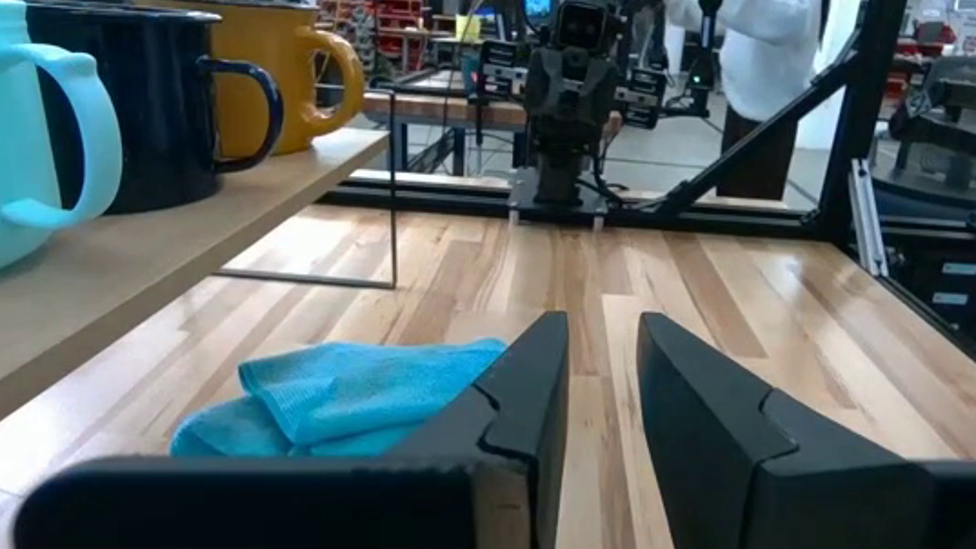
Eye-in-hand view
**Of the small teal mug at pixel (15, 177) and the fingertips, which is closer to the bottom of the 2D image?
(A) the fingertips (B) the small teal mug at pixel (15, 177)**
(A)

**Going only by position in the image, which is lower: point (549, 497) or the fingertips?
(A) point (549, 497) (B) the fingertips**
(A)

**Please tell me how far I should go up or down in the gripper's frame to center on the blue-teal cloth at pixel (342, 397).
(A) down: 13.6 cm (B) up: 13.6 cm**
(A)

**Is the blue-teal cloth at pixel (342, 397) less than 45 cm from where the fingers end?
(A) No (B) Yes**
(B)

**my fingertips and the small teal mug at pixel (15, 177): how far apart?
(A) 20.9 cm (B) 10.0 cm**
(A)

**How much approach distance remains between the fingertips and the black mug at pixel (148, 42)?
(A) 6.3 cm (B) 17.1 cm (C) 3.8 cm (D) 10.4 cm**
(B)

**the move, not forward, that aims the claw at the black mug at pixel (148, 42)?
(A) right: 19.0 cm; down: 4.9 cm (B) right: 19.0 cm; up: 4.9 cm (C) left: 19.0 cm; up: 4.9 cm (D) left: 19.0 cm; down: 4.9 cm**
(C)

